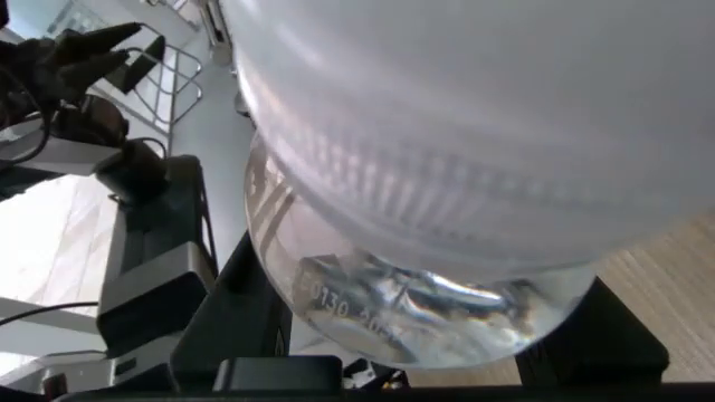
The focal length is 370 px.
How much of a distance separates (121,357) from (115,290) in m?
0.094

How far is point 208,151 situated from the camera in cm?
220.8

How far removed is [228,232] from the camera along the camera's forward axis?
1735 millimetres

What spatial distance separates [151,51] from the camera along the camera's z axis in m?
2.603

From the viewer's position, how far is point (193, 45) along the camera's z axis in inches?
128.05

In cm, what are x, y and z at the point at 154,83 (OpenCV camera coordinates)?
(-160.0, -91.5, 288.8)

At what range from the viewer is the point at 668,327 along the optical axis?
0.791ft

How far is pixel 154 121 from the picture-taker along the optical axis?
270.7cm

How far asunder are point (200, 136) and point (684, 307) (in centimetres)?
248.6

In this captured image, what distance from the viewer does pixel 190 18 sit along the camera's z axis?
134.67 inches

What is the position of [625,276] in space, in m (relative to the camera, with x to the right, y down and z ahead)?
(0.198, 0.058, 0.268)

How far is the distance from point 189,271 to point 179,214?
0.387ft

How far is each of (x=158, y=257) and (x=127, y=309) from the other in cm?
7.5

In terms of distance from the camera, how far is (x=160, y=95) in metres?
2.894

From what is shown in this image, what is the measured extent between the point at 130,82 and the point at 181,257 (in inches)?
104.98

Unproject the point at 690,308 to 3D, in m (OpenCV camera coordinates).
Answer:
(0.222, 0.074, 0.241)

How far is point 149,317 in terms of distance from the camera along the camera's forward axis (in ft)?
1.567
